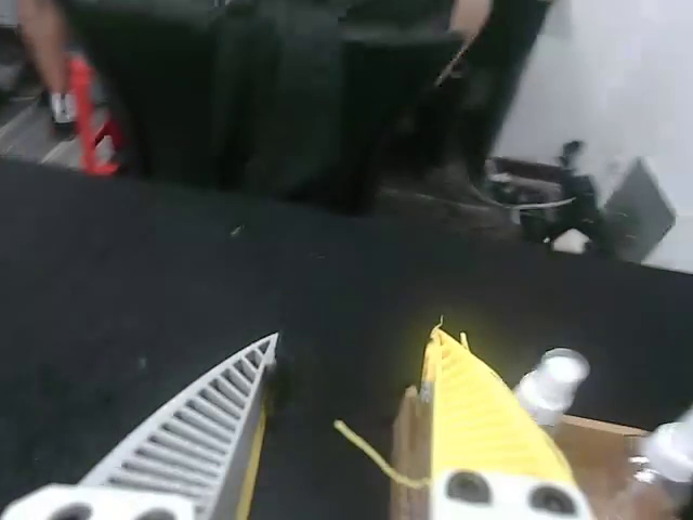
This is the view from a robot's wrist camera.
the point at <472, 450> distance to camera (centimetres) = 9
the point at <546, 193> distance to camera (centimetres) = 192
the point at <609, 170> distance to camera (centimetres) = 172
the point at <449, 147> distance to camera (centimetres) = 205
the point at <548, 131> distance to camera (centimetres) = 189
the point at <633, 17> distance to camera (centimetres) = 150
